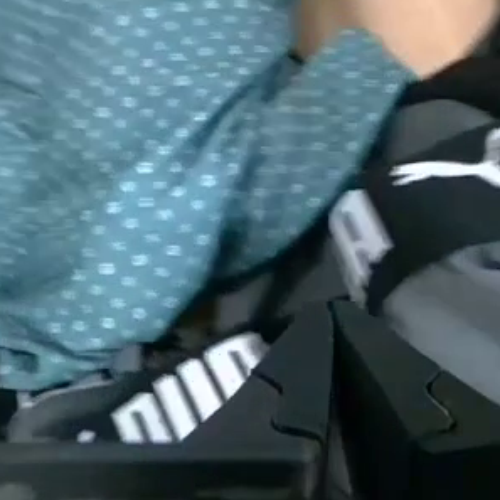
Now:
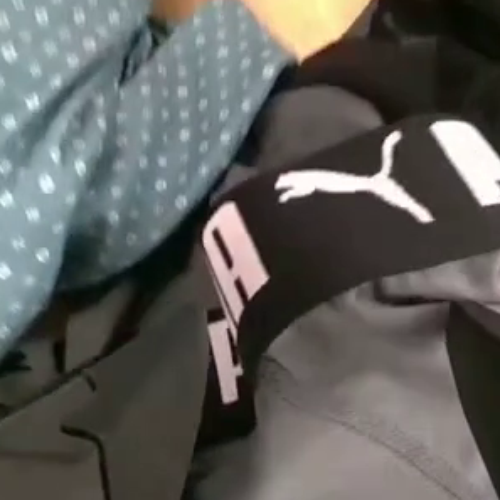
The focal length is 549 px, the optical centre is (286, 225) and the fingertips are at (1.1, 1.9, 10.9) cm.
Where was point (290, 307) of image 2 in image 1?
[404, 266]
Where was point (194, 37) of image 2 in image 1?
[326, 65]
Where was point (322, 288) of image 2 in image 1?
[432, 251]
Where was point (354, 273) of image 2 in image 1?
[459, 238]
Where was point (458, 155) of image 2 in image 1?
out of view
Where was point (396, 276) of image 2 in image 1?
[499, 244]
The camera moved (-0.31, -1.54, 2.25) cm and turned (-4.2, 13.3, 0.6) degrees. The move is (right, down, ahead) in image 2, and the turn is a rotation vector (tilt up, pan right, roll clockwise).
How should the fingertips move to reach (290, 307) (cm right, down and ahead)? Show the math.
Same point in image 1: (404, 266)
Lens distortion: small
Without the rotation = (404, 266) rotated by (4.2, -13.3, -0.6) degrees = (275, 224)
Disparity in y = 224 - 307 = -83 px
Pixels from centre = 224 - 225 = -1 px
Depth = (focal length × move down - pixels from centre × move ahead) / disparity = (549 × (-1.54) - (-1) × 2.25) / (-83) = (-845.46 - (-2.25)) / (-83) = -843.21 / (-83) = 10.2 cm
Right of the camera = (x - centre x) × depth / focal length = (290 - 286) × 10.2 / 549 = 0.1 cm
Down from the camera = (y - centre y) × depth / focal length = (307 - 225) × 10.2 / 549 = 1.5 cm
Offset = (right, down, depth) - fingertips = (0.1, 1.5, 10.2) - (1.1, 1.9, 10.9) = (-1.0, -0.4, -0.7) cm
Between the fingers? yes
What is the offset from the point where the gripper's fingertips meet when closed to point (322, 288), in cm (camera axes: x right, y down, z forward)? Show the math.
Same point in image 1: (432, 251)
Lens distortion: small
Without the rotation = (432, 251) rotated by (4.2, -13.3, -0.6) degrees = (301, 210)
Disparity in y = 210 - 288 = -78 px
Pixels from centre = 210 - 225 = -15 px
Depth = (focal length × move down - pixels from centre × move ahead) / disparity = (549 × (-1.54) - (-15) × 2.25) / (-78) = (-845.46 - (-33.75)) / (-78) = -811.71 / (-78) = 10.4 cm
Right of the camera = (x - centre x) × depth / focal length = (322 - 286) × 10.4 / 549 = 0.7 cm
Down from the camera = (y - centre y) × depth / focal length = (288 - 225) × 10.4 / 549 = 1.2 cm
Offset = (right, down, depth) - fingertips = (0.7, 1.2, 10.4) - (1.1, 1.9, 10.9) = (-0.4, -0.7, -0.5) cm
Between the fingers? yes
